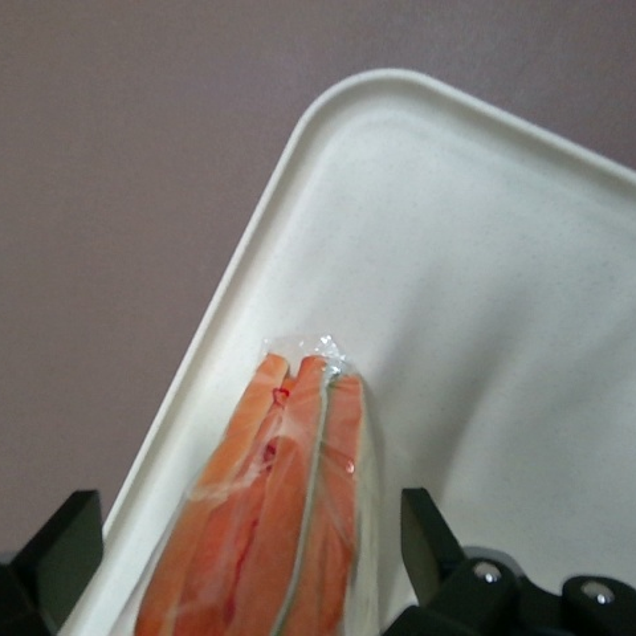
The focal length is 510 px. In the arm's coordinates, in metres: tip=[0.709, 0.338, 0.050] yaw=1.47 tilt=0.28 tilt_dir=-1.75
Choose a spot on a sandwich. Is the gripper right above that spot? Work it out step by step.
Sandwich: at (282, 504)
Going straight down, the gripper lands at: (255, 494)
Error right in the picture ≈ 0.014 m
Error up in the picture ≈ 0.006 m
Picture right, in the arm's axes = (cos(yaw), sin(yaw)) = (cos(1.47), sin(1.47)) = (0.101, 0.995)
Picture up, in the arm's axes = (-sin(yaw), cos(yaw)) = (-0.995, 0.101)
Move = error right × picture right + error up × picture up = 0.014 × (0.101, 0.995) + 0.006 × (-0.995, 0.101) = (-0.005, 0.015) m
Goal = tip + move = (0.709, 0.338) + (-0.005, 0.015) = (0.704, 0.353) m
Distance to move = √((-0.005)² + 0.015²) = 0.016 m
Lined up (within 0.02 m)? 0.016 < 0.02, so yes
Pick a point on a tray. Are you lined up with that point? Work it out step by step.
Tray: at (494, 265)
Going straight down, the gripper lands at: (255, 494)
Error right in the picture ≈ 0.072 m
Error up in the picture ≈ 0.068 m
Picture right, in the arm's axes = (cos(yaw), sin(yaw)) = (cos(1.47), sin(1.47)) = (0.101, 0.995)
Picture up, in the arm's axes = (-sin(yaw), cos(yaw)) = (-0.995, 0.101)
Move = error right × picture right + error up × picture up = 0.072 × (0.101, 0.995) + 0.068 × (-0.995, 0.101) = (-0.060, 0.079) m
Goal = tip + move = (0.709, 0.338) + (-0.060, 0.079) = (0.649, 0.417) m
Distance to move = √((-0.060)² + 0.079²) = 0.099 m
Lined up (within 0.02 m)? 0.099 ≥ 0.02, so no
